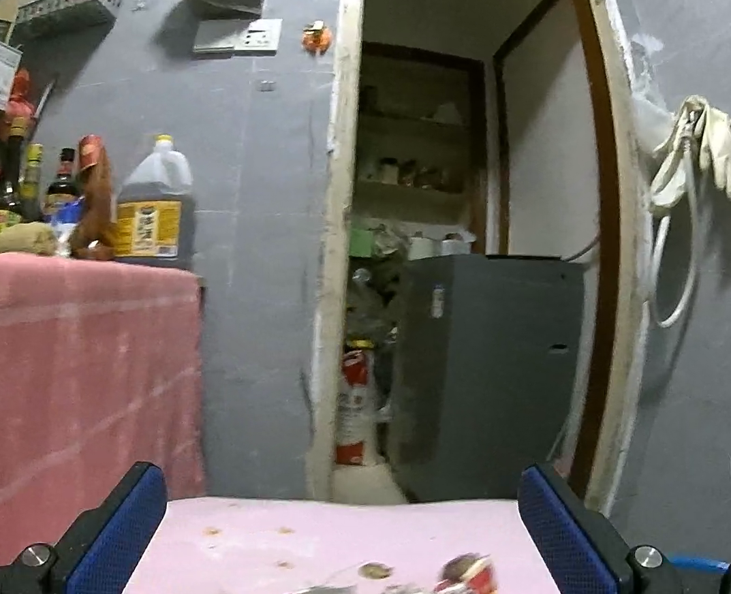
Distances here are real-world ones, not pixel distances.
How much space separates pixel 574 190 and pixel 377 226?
989 millimetres

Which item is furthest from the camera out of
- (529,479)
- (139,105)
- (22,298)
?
(139,105)

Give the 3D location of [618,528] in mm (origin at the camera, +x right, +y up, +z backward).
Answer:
(713, -602, -859)

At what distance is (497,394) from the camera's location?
47.01 inches

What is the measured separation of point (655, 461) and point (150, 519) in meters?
1.142

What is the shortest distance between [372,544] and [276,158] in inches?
25.54

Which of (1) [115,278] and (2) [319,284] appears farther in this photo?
(2) [319,284]

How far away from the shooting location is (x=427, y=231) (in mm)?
2125

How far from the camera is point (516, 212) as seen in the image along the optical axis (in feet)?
6.072

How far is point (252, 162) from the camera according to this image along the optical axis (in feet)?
2.377

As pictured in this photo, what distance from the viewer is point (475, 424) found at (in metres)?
1.184

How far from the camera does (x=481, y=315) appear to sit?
3.865ft

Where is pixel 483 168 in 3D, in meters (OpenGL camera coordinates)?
(0.611, 0.674, -2.044)

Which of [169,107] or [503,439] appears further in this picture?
[503,439]

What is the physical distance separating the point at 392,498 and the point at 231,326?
39.60 inches

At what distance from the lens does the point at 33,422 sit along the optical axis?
203mm

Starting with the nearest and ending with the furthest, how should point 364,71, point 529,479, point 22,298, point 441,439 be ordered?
point 529,479 < point 22,298 < point 441,439 < point 364,71

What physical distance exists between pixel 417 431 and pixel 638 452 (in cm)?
72.0

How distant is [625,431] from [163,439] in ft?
3.267

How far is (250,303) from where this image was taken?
728 millimetres

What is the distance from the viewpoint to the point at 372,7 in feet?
5.514

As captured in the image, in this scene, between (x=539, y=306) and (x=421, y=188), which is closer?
(x=539, y=306)

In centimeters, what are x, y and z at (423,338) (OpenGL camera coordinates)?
(18.9, -13.2, -134.7)
